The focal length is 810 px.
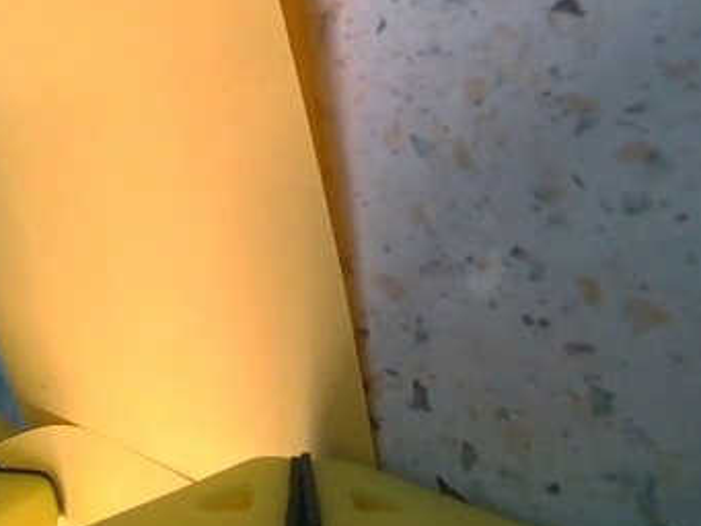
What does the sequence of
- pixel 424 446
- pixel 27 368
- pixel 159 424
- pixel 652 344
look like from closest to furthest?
pixel 652 344 → pixel 424 446 → pixel 159 424 → pixel 27 368

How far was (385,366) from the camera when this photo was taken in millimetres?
85

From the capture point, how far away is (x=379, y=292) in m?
0.08

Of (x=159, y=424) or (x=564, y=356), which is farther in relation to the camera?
(x=159, y=424)

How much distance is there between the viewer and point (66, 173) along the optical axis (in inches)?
4.47

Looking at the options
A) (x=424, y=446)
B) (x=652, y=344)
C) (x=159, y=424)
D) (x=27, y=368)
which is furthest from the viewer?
(x=27, y=368)

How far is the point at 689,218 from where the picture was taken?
0.06m

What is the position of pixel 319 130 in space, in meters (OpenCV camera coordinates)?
(-0.003, -0.013, 0.081)

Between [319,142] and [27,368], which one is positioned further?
[27,368]

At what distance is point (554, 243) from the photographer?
0.07 metres

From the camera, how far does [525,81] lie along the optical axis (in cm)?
6.4

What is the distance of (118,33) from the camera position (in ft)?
0.31

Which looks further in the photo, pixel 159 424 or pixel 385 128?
pixel 159 424

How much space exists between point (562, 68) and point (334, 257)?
3.2cm

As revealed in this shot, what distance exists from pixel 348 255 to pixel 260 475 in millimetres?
24

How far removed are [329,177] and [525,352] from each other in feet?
0.08

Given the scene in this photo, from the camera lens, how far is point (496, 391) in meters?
0.07

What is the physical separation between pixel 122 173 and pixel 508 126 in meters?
0.06

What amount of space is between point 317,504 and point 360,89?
0.04 m

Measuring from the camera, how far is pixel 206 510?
7.7 centimetres

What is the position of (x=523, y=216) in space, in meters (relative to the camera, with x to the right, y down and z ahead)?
(0.014, -0.004, 0.068)

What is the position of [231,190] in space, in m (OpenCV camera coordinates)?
(-0.014, -0.008, 0.090)

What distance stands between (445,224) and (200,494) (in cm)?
3.6
